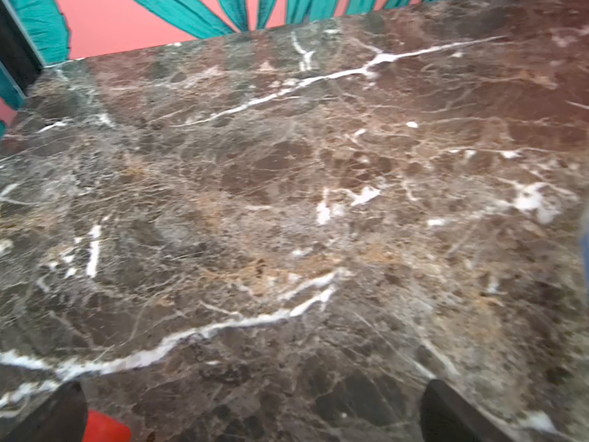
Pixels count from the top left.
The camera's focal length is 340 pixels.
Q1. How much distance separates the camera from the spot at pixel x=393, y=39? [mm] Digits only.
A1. 323

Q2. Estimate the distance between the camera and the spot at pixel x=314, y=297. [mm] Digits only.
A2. 186

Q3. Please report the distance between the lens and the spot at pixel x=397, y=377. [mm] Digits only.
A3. 164

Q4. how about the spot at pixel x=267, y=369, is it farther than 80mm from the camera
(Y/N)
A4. Y

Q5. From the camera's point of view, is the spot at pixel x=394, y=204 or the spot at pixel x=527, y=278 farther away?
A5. spot at pixel x=394, y=204

